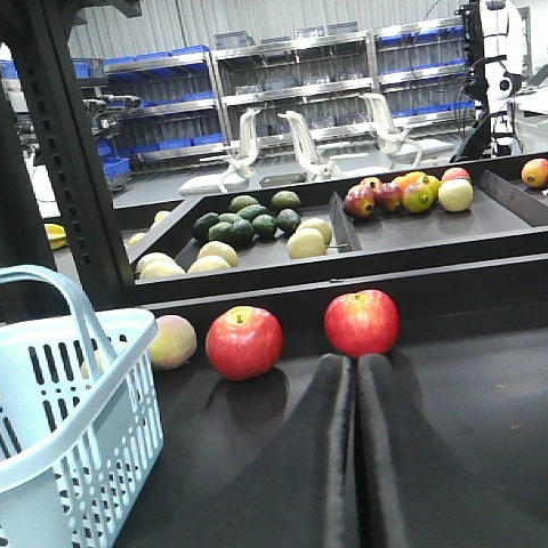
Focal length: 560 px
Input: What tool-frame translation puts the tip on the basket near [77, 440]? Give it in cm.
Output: Left: 19.4 centimetres, then down: 19.6 centimetres, then forward: 23.3 centimetres.
